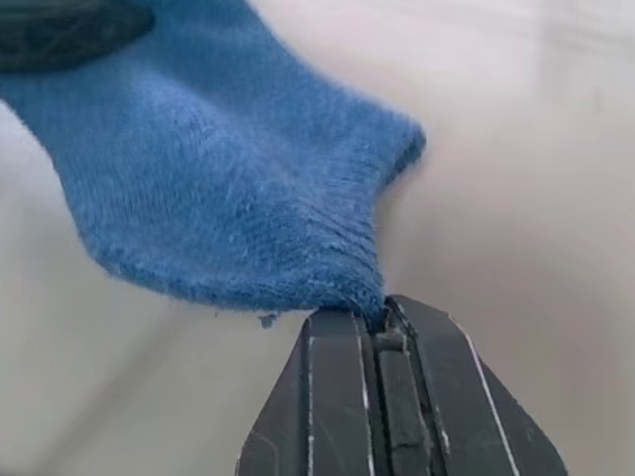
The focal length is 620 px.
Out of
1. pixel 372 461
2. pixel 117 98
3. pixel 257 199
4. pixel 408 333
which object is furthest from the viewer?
pixel 117 98

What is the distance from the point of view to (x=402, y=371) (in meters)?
0.07

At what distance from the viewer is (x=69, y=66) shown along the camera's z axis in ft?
0.56

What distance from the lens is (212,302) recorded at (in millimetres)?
109

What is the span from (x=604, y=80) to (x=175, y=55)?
11.5cm

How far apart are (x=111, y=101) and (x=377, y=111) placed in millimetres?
69

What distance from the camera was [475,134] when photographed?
6.31 inches

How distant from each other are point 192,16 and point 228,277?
9.9 cm

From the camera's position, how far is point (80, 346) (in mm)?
151

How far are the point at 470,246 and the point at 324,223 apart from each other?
47mm

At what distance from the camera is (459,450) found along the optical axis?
6.1cm

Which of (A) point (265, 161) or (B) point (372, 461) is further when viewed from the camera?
(A) point (265, 161)

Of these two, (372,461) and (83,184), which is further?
(83,184)

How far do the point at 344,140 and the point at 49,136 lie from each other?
0.08 meters

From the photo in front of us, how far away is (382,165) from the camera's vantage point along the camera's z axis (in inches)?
5.42

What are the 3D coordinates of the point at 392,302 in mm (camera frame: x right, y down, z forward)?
(11, 10, 91)

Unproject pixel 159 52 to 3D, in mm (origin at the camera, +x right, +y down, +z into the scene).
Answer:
(-44, -52, 172)

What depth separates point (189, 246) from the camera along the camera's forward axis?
120 millimetres

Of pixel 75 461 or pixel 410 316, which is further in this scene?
pixel 75 461

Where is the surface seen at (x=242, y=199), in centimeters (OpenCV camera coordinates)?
(-1.5, -0.7, 12.1)

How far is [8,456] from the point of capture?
0.14 meters

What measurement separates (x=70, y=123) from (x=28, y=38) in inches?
1.17

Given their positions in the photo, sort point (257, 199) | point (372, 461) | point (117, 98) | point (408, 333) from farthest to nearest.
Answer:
1. point (117, 98)
2. point (257, 199)
3. point (408, 333)
4. point (372, 461)
